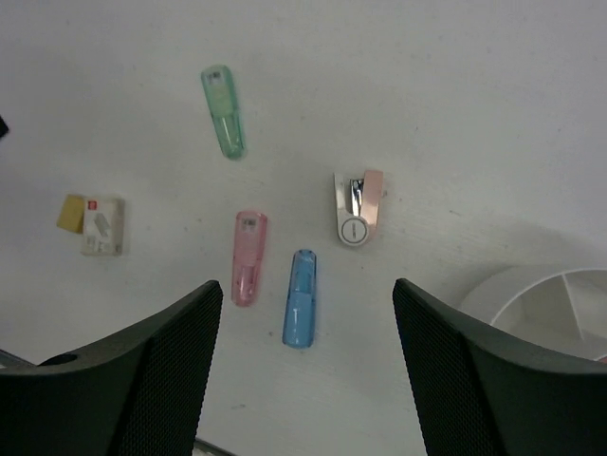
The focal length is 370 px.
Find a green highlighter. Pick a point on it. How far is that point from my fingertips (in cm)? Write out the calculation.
Where the fingertips would meet: at (307, 278), depth ≈ 14.9 cm
Green highlighter: at (218, 83), depth ≈ 33.5 cm
Ahead = object depth - fingertip depth = 33.5 - 14.9 = 18.6 cm
Right of the fingertips ≈ -8.2 cm
Down from the fingertips ≈ -15.4 cm
Straight-line distance = sqrt(ahead^2 + right^2 + down^2) = sqrt(18.6^2 + (-8.2)^2 + (-15.4)^2) = 25.5 cm
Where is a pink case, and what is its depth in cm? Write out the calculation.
Location: (251, 223)
Edges: (242, 306), (252, 211)
Span in the image = sqrt((252 - 242)^2 + (306 - 211)^2) = 96 px
True span ≈ 8.5 cm
Distance from the camera = focal length * true span / span in the image = 370 * 8.5 / 96 = 32.8 cm
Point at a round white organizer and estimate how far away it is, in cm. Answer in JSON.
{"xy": [551, 306], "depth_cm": 24.7}
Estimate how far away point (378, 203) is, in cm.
30.9
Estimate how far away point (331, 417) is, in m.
0.328
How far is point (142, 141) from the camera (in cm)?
35.3
